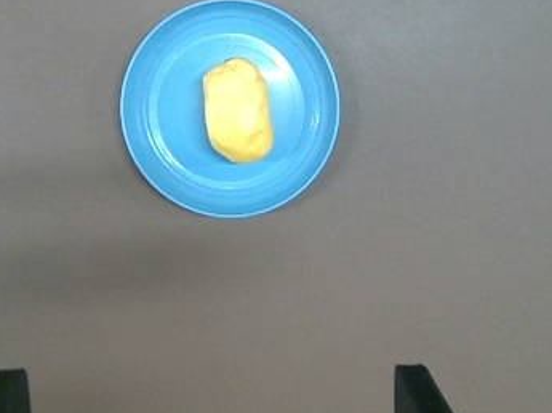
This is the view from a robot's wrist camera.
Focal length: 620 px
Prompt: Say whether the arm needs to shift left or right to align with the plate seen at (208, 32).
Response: My answer: left.

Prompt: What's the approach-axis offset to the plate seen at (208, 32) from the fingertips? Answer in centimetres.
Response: 41.4 centimetres in the pointing direction.

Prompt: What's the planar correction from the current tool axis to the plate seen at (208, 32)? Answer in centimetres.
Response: It's 2.6 centimetres to the left and 12.0 centimetres up in the gripper's frame.

